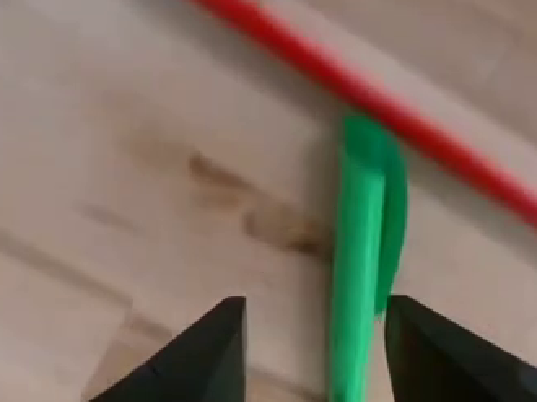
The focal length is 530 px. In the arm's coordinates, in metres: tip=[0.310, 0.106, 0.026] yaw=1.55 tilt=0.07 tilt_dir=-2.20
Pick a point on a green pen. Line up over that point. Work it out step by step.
Green pen: pixel (373, 183)
Spot straight below the gripper: (319, 251)
Offset right in the picture ≈ 0.013 m
Offset up in the picture ≈ 0.020 m
Picture right, in the arm's axes = (cos(yaw), sin(yaw)) = (cos(1.55), sin(1.55)) = (0.021, 1.000)
Picture up, in the arm's axes = (-sin(yaw), cos(yaw)) = (-1.000, 0.021)
Move = offset right × picture right + offset up × picture up = 0.013 × (0.021, 1.000) + 0.020 × (-1.000, 0.021) = (-0.020, 0.013) m
Goal = tip + move = (0.310, 0.106) + (-0.020, 0.013) = (0.290, 0.119) m
Length of the move = √((-0.020)² + 0.013²) = 0.024 m
Lined up to begin with (within 0.02 m)? 0.024 ≥ 0.02, so no
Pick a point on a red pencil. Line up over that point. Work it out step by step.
Red pencil: pixel (301, 57)
Spot straight below the gripper: (319, 251)
Offset right in the picture ≈ -0.006 m
Offset up in the picture ≈ 0.050 m
Picture right, in the arm's axes = (cos(yaw), sin(yaw)) = (cos(1.55), sin(1.55)) = (0.021, 1.000)
Picture up, in the arm's axes = (-sin(yaw), cos(yaw)) = (-1.000, 0.021)
Move = offset right × picture right + offset up × picture up = -0.006 × (0.021, 1.000) + 0.050 × (-1.000, 0.021) = (-0.050, -0.005) m
Goal = tip + move = (0.310, 0.106) + (-0.050, -0.005) = (0.260, 0.101) m
Length of the move = √((-0.050)² + (-0.005)²) = 0.050 m
Lined up to begin with (within 0.02 m)? 0.050 ≥ 0.02, so no
